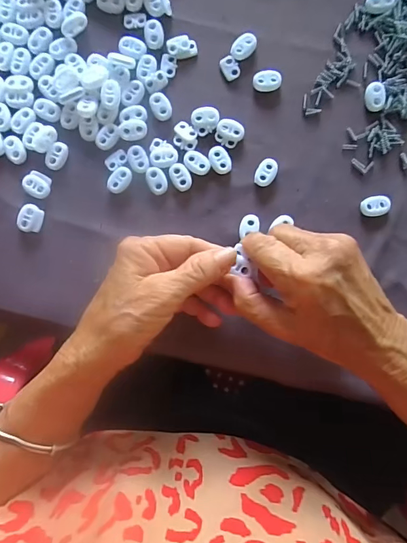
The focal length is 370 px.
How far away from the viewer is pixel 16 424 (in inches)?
9.41

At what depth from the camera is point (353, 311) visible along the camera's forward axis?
216 mm

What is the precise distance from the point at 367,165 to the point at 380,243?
6.3 centimetres

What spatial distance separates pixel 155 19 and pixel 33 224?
0.626 feet

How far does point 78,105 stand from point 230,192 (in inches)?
5.39

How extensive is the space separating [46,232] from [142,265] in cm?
10.9

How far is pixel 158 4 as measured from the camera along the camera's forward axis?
0.297m

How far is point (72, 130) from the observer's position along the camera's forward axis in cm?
30.0

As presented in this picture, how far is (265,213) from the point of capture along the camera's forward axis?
11.80 inches

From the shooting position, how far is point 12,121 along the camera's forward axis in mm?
300

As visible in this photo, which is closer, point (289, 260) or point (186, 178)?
point (289, 260)

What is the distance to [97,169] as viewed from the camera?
302 mm

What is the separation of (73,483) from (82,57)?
320 millimetres

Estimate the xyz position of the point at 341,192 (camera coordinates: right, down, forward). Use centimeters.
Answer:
(11.1, -6.4, 30.1)

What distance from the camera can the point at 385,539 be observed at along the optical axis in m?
0.267

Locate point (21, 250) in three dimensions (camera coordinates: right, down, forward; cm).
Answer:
(-14.8, -1.7, 30.4)

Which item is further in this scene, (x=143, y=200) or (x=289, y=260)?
(x=143, y=200)

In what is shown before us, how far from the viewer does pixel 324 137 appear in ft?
0.993

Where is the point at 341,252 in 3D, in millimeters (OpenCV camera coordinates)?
(80, -11, 216)

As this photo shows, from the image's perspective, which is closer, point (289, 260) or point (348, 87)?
point (289, 260)

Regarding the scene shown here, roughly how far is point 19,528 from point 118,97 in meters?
0.308
